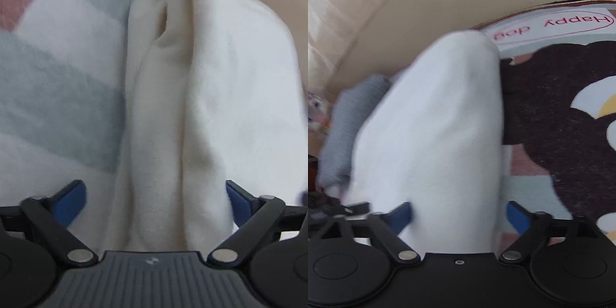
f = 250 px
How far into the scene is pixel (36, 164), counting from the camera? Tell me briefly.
About 134 millimetres from the camera.
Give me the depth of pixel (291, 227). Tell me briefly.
The depth is 86 millimetres.
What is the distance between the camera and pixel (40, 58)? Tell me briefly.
The camera is 144 millimetres from pixel (40, 58).
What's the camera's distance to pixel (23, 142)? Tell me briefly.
Estimated at 130 millimetres.
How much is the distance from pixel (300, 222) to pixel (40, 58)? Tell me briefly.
Roughly 178 millimetres in a straight line.
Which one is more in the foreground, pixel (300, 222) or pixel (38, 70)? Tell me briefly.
Closer: pixel (300, 222)
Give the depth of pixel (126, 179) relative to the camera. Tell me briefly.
169 millimetres.
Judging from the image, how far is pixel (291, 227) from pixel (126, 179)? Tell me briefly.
Looks like 113 millimetres.
